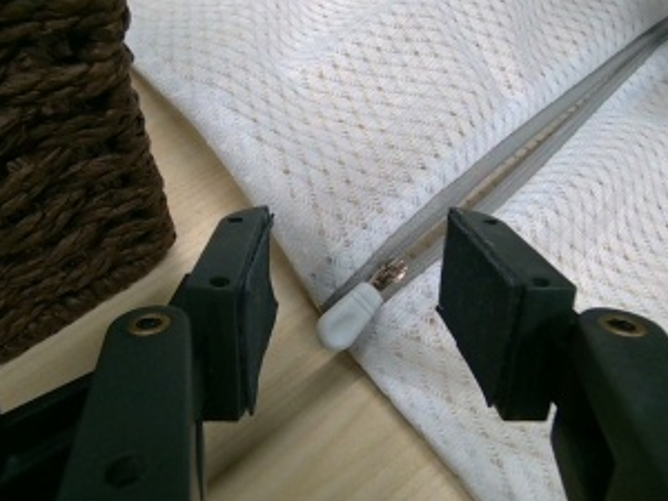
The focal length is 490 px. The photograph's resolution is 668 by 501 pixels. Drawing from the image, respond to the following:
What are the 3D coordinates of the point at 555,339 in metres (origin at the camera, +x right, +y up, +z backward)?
(0.035, -0.014, -0.076)

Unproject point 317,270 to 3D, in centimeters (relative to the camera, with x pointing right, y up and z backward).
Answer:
(-0.5, -0.6, -14.7)

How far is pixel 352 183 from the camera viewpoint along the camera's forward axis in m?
0.161

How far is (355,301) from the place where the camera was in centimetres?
13.9

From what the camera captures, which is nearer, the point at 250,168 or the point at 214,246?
the point at 214,246

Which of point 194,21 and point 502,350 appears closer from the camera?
point 502,350

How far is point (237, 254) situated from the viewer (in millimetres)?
86

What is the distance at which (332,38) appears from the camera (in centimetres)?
19.0

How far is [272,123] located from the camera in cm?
16.5

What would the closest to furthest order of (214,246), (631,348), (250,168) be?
(631,348) → (214,246) → (250,168)

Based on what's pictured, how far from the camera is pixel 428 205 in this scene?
0.164 meters

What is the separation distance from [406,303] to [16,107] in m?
0.110

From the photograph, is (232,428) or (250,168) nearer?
(232,428)

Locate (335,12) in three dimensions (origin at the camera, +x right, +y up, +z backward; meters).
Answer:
(0.000, 0.099, -0.199)

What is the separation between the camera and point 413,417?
13.5cm

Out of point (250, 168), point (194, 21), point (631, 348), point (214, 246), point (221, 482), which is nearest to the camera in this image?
point (631, 348)

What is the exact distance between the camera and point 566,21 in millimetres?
213

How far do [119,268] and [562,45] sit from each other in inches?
7.76

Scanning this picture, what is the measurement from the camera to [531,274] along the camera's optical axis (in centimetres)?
7.9

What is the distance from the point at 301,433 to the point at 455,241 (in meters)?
0.068

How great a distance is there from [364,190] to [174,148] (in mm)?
66

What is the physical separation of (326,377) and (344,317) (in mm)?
18

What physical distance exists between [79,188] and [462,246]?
3.08 inches
